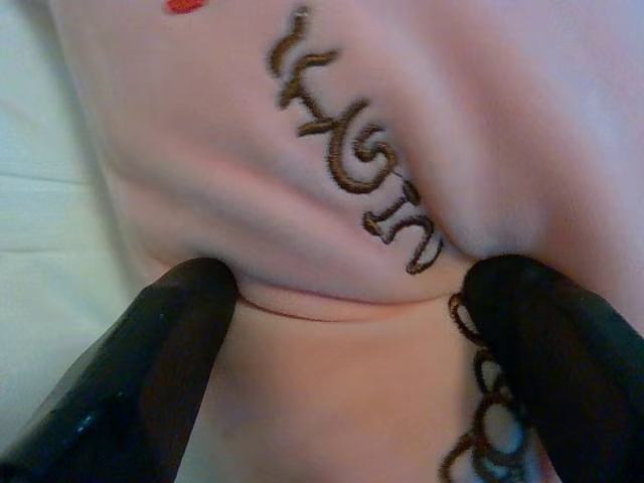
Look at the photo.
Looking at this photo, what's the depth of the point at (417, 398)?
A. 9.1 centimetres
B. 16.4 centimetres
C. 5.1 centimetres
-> A. 9.1 centimetres
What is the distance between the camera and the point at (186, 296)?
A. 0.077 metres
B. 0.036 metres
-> A. 0.077 metres
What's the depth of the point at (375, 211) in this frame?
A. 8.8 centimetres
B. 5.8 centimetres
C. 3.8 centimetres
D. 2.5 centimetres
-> A. 8.8 centimetres
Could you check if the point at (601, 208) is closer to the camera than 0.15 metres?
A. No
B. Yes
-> B. Yes
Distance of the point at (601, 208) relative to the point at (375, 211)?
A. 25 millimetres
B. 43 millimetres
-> B. 43 millimetres
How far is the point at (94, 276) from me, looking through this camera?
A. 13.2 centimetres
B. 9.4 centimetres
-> A. 13.2 centimetres
